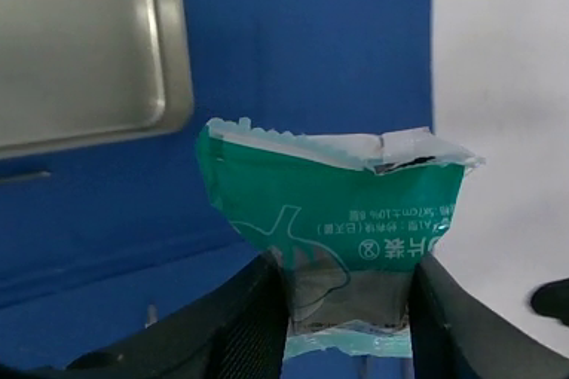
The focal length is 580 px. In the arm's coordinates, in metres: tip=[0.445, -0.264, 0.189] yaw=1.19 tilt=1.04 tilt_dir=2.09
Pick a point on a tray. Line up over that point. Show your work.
Tray: pixel (40, 20)
Where the gripper would land: (93, 184)
Gap right in the picture ≈ -0.018 m
Gap up in the picture ≈ 0.071 m
Picture right, in the arm's axes = (cos(yaw), sin(yaw)) = (cos(1.19), sin(1.19)) = (0.372, 0.928)
Picture up, in the arm's axes = (-sin(yaw), cos(yaw)) = (-0.928, 0.372)
Move = gap right × picture right + gap up × picture up = -0.018 × (0.372, 0.928) + 0.071 × (-0.928, 0.372) = (-0.073, 0.010) m
Target = tip + move = (0.445, -0.264) + (-0.073, 0.010) = (0.372, -0.254) m
Distance to move = √((-0.073)² + 0.010²) = 0.074 m
Lined up to begin with (within 0.02 m)? 0.074 ≥ 0.02, so no
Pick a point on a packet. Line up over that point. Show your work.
Packet: pixel (348, 210)
Where the gripper would land: (93, 184)
Gap right in the picture ≈ -0.021 m (measured parallel to the ground, though from here the point appears right of the landing spot)
Gap up in the picture ≈ 0.017 m (measured parallel to the ground, though from here the point appears below the landing spot)
Picture right, in the arm's axes = (cos(yaw), sin(yaw)) = (cos(1.19), sin(1.19)) = (0.372, 0.928)
Picture up, in the arm's axes = (-sin(yaw), cos(yaw)) = (-0.928, 0.372)
Move = gap right × picture right + gap up × picture up = -0.021 × (0.372, 0.928) + 0.017 × (-0.928, 0.372) = (-0.024, -0.013) m
Target = tip + move = (0.445, -0.264) + (-0.024, -0.013) = (0.421, -0.277) m
Distance to move = √((-0.024)² + (-0.013)²) = 0.027 m
Lined up to begin with (within 0.02 m)? 0.027 ≥ 0.02, so no
